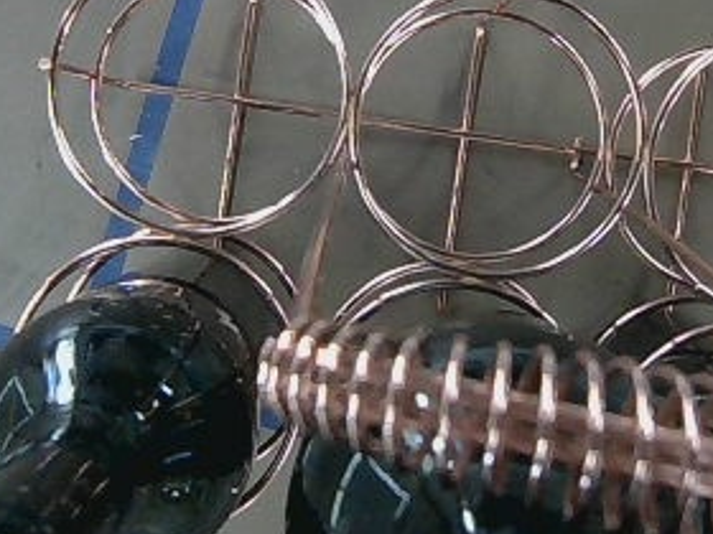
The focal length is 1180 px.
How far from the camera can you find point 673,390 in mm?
148

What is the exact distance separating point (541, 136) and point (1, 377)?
23.1 cm

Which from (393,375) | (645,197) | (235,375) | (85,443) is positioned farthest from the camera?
(645,197)

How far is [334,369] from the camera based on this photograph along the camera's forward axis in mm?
145

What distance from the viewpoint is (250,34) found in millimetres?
447

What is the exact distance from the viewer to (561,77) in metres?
0.447

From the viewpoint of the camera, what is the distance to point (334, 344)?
147 mm

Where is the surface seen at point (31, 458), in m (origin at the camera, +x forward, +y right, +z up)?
(0.245, -0.065, -0.038)

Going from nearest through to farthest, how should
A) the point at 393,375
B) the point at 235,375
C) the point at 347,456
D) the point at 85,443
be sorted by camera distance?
the point at 393,375 → the point at 347,456 → the point at 85,443 → the point at 235,375

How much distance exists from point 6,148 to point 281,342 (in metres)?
0.337

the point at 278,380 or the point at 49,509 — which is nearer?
the point at 278,380

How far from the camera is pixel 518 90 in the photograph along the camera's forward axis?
1.472ft

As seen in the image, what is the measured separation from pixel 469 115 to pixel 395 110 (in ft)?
0.094

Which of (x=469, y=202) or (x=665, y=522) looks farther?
(x=469, y=202)

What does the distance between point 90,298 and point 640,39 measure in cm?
24.0

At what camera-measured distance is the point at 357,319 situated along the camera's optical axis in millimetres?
452

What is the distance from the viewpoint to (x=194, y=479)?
294mm

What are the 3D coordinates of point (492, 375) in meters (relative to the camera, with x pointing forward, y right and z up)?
(0.144, 0.017, -0.013)

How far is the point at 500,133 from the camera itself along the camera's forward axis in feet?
1.479

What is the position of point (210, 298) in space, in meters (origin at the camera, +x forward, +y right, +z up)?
(0.337, -0.041, -0.009)

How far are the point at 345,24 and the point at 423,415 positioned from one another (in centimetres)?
32.6

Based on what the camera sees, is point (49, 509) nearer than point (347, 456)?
No

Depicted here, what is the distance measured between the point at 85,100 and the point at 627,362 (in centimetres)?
34.6
